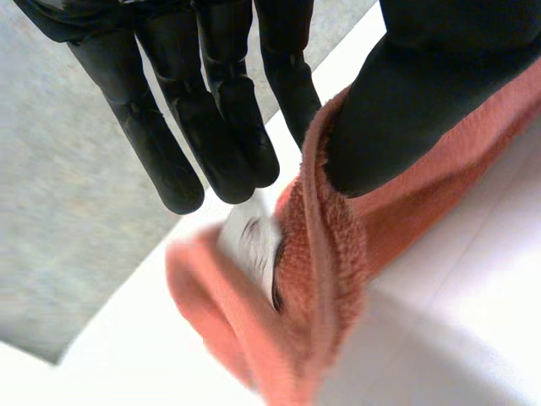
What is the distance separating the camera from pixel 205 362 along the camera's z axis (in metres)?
0.312

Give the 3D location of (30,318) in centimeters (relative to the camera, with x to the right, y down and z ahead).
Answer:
(-43.1, 20.2, 59.0)

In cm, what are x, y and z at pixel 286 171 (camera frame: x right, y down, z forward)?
(2.1, -4.9, 47.6)

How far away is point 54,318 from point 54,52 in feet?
1.531

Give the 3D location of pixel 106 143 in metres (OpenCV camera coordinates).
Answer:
(-0.296, -0.113, 0.595)

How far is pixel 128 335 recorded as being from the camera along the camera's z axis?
471 mm

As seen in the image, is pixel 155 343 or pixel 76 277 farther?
pixel 76 277

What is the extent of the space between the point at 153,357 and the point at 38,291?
348 millimetres

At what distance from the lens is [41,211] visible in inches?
22.38

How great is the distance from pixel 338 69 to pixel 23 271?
2.218 feet

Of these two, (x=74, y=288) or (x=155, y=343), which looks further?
(x=74, y=288)

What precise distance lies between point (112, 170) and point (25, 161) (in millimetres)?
131

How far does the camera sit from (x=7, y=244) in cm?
55.5

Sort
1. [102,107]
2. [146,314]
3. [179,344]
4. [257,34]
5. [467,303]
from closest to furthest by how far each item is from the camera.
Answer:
[467,303] → [179,344] → [146,314] → [102,107] → [257,34]

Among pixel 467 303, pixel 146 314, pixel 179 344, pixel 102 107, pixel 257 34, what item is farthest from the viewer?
pixel 257 34

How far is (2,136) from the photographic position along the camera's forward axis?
52.7 centimetres

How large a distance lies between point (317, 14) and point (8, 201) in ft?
2.327

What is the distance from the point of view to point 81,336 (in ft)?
2.011

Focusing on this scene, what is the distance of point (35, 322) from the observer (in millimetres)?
593

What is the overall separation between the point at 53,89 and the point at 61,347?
46.7 centimetres

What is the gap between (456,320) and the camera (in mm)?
199

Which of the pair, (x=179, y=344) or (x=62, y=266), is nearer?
(x=179, y=344)

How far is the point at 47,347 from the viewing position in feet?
1.997
